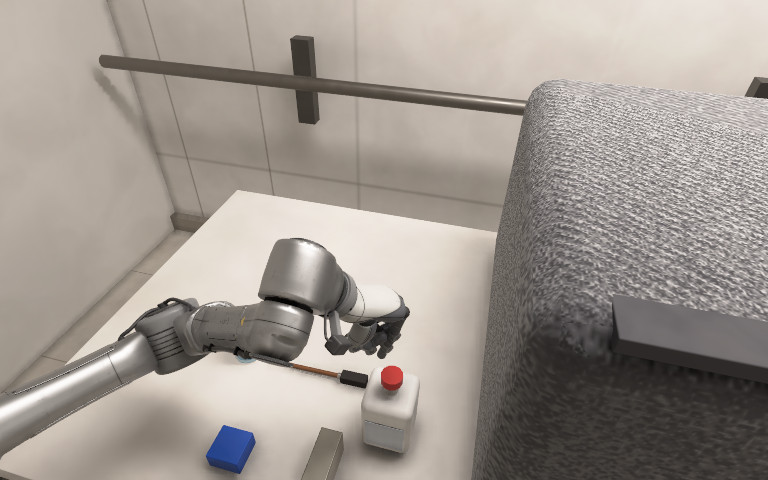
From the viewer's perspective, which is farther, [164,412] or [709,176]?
[164,412]

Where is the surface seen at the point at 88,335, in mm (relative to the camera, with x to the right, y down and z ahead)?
(-1410, 456, 2146)

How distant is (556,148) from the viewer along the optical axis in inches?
27.53

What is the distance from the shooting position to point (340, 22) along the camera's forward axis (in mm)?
1862

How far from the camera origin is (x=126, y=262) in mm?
2469

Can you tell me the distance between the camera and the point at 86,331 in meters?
2.165

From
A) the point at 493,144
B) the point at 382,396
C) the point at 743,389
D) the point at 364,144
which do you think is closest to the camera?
the point at 743,389

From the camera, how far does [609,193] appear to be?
1.924 ft

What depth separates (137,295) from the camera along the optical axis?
1.117 meters

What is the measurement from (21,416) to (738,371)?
79.2 centimetres

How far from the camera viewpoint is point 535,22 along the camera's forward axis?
168.4 cm

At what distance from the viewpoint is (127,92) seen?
2.277 metres

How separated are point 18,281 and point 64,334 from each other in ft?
1.247

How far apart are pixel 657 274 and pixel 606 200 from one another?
13.9 centimetres

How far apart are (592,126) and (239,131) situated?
193.9 cm

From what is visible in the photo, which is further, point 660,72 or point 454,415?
point 660,72

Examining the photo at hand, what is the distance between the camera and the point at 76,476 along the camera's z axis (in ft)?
2.542

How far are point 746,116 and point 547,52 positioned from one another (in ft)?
3.478

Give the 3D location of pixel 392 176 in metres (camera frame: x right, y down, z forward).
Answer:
(0.042, -0.317, 2.242)

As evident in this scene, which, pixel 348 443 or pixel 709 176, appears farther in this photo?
pixel 348 443

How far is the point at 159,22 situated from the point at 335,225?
1.480 m

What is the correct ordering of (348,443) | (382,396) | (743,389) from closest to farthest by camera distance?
(743,389) < (382,396) < (348,443)

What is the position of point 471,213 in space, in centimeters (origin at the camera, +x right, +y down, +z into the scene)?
(43.9, -13.3, 225.4)
